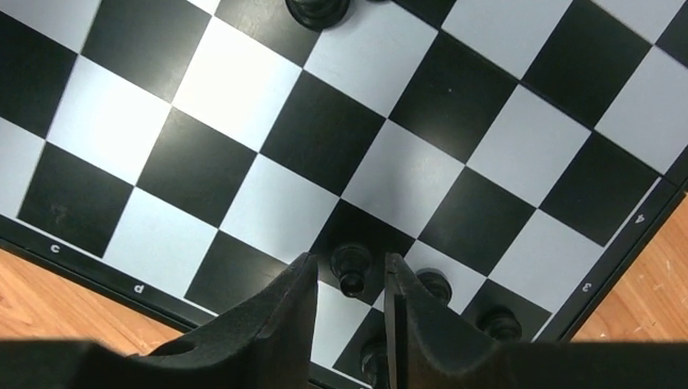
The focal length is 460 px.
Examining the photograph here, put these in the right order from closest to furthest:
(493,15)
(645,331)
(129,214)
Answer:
(493,15) → (129,214) → (645,331)

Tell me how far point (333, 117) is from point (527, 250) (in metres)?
0.086

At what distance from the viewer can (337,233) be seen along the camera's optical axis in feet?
0.539

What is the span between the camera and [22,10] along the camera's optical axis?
0.479 ft

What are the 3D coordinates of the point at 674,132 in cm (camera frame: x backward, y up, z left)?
(-15.2, 2.1, -11.5)

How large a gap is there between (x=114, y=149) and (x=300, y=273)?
8.3 centimetres

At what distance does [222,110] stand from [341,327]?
9.0cm

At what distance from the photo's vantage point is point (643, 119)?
151 mm

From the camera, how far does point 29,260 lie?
17.0cm

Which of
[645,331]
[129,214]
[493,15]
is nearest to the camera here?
[493,15]

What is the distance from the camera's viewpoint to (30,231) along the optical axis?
167 millimetres

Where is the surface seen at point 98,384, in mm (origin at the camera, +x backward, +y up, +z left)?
(-37, -15, 20)

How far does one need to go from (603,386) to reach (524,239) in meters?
0.141

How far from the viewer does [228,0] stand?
144mm

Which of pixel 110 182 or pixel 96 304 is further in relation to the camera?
pixel 96 304

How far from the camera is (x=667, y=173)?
0.156 metres

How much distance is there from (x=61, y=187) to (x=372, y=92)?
111mm

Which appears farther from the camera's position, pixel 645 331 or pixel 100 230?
pixel 645 331

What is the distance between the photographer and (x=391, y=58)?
147mm

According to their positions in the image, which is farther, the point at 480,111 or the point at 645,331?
the point at 645,331

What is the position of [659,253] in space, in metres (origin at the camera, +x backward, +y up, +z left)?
(-0.182, -0.024, -0.131)

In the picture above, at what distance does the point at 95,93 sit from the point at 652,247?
21.7 cm

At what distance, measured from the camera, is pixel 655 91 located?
0.148 m
